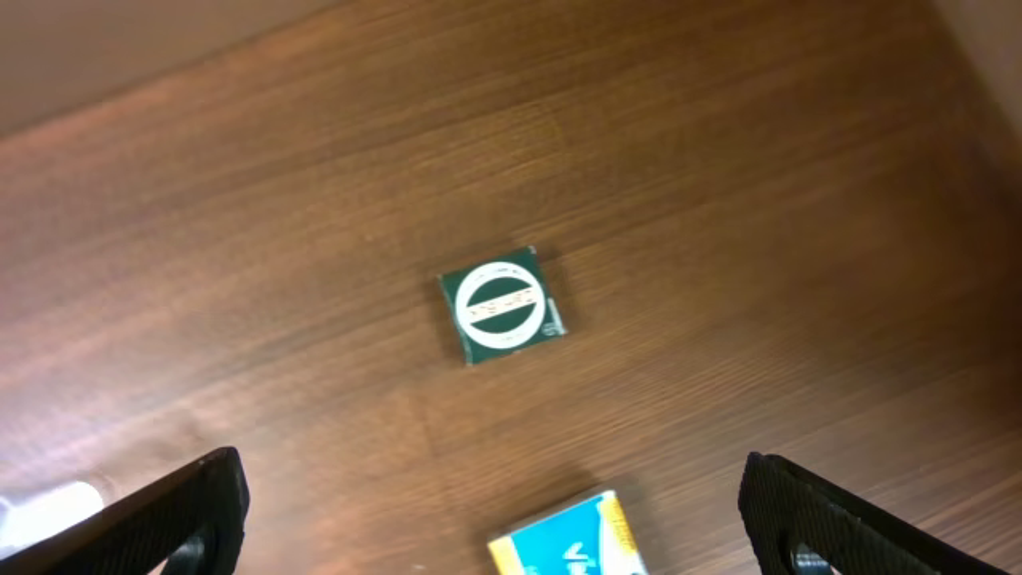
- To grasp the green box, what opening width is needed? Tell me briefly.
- Something like 0.064 m.
